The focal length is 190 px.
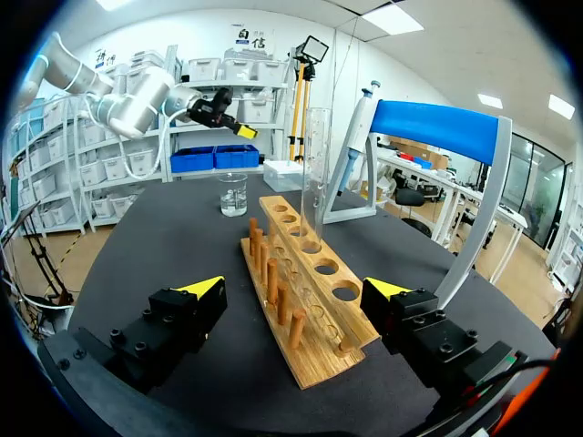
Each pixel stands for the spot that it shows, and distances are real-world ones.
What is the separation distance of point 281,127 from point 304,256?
5.835 feet

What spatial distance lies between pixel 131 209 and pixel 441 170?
208.8 centimetres

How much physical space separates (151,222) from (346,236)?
1.394 feet

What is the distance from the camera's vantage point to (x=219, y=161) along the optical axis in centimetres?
159.8

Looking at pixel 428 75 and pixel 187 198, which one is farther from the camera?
pixel 428 75

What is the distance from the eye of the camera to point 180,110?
1.211 ft

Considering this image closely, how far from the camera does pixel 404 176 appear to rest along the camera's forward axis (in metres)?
2.848

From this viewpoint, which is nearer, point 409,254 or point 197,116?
point 409,254

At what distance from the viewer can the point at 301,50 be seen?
1.209m

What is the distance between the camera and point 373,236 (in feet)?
1.208

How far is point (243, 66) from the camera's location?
4.420 feet

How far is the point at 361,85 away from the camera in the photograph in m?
2.364

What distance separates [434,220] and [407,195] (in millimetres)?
1559

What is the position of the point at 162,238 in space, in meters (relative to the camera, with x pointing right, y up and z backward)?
(-0.253, -0.050, -0.300)

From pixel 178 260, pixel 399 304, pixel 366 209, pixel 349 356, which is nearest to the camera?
pixel 399 304

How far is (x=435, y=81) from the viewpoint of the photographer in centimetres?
254.7

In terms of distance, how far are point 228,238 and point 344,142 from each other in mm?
285

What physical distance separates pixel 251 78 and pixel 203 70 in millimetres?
481

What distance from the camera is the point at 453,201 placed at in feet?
4.438

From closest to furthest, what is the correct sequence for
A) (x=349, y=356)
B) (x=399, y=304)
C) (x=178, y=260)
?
(x=399, y=304), (x=349, y=356), (x=178, y=260)

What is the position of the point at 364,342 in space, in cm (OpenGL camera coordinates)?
(4.3, -8.1, -9.4)

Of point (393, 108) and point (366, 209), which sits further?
point (366, 209)

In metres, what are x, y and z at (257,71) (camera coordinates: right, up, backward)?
(-0.360, 1.335, -1.429)
